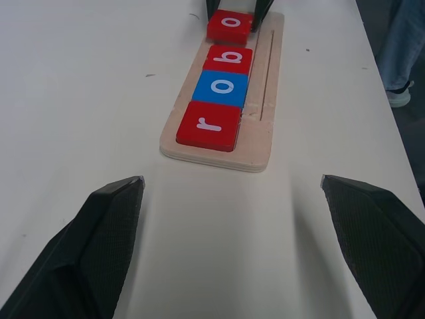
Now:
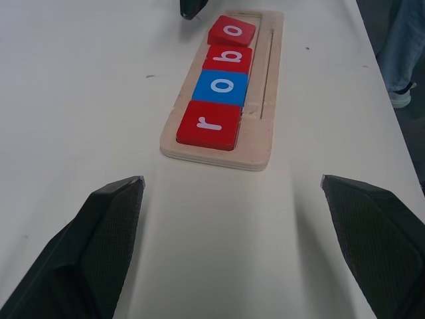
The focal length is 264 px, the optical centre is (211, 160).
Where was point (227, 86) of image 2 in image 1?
[227, 86]
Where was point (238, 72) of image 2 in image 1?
[238, 73]
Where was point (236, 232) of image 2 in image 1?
[235, 233]
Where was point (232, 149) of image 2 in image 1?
[231, 150]
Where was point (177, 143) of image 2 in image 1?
[177, 144]
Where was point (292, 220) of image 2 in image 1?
[291, 222]
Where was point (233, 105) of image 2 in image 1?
[233, 106]
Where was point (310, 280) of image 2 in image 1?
[308, 281]
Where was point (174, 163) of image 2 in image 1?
[174, 163]
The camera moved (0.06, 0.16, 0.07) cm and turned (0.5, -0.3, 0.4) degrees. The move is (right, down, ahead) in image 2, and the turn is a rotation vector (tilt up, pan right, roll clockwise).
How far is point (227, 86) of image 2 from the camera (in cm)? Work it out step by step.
Match in image 1: (227, 86)
Lens distortion: small
Corrected for the turn = (227, 86) rotated by (-0.5, 0.3, -0.4) degrees = (228, 88)
Disparity in y = 88 − 86 = 2 px, too small to triangulate
Estimated depth ≈ 14.3 cm
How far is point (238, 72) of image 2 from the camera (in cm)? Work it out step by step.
Match in image 1: (238, 73)
Lens distortion: small
Corrected for the turn = (238, 73) rotated by (-0.5, 0.3, -0.4) degrees = (239, 75)
Disparity in y = 75 − 72 = 3 px, too small to triangulate
Estimated depth ≈ 15.1 cm
